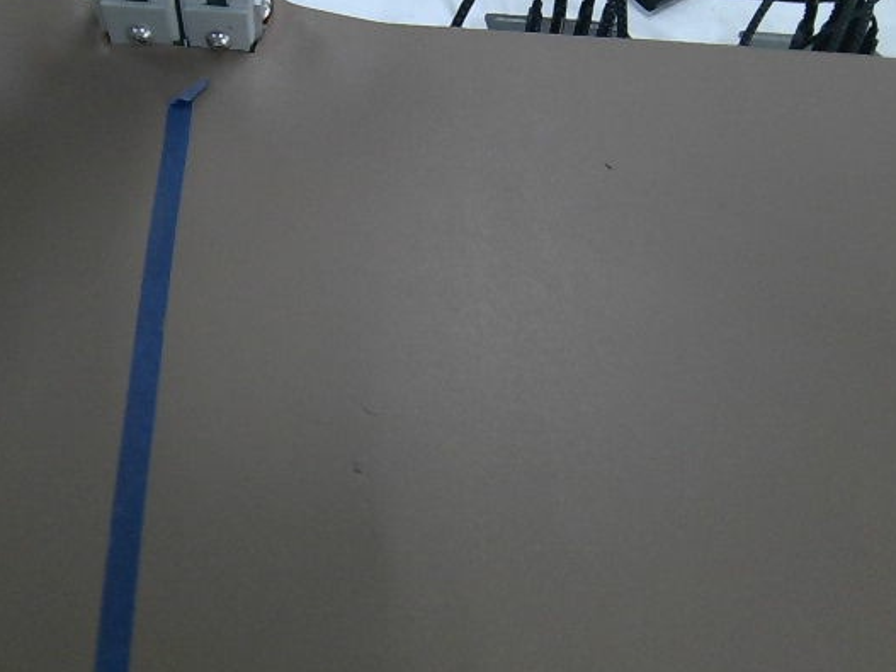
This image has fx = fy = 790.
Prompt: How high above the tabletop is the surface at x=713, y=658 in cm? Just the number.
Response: 0.0

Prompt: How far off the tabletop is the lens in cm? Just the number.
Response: 26.3

